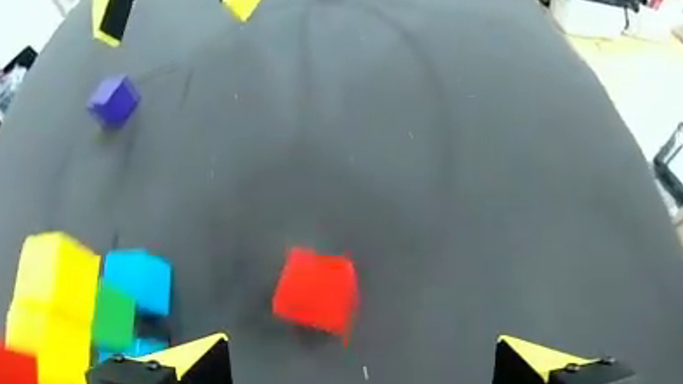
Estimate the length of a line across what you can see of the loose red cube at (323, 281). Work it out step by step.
Real span ~ 3.4 cm
Edges: (307, 327), (332, 256)
Span in pixels = sqrt((332 - 307)**2 + (327 - 256)**2) = 75 px
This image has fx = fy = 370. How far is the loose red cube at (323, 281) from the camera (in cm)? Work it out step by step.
Depth = focal length * real span / span in pixels = 370 * 3.4 / 75 = 16.8 cm
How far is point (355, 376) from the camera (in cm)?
16.8
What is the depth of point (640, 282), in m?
0.173
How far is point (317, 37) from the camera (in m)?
0.288
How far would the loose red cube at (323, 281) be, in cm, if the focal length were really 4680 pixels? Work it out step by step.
Depth = focal length * real span / span in pixels = 4680 * 3.4 / 75 = 212.2 cm
